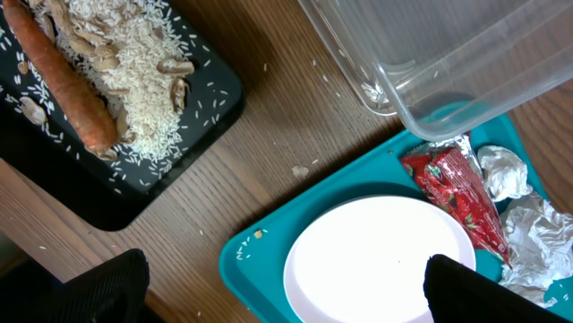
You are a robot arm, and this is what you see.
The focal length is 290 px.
- vector from the fingertips to the carrot, camera axes (x right, y down, z forward), in cm?
= (-15.9, -7.7, 12.9)
- from the fingertips to the red shiny wrapper, what's the x, y, z offset in cm? axes are x right, y down, z forward.
= (12.6, -2.9, 14.3)
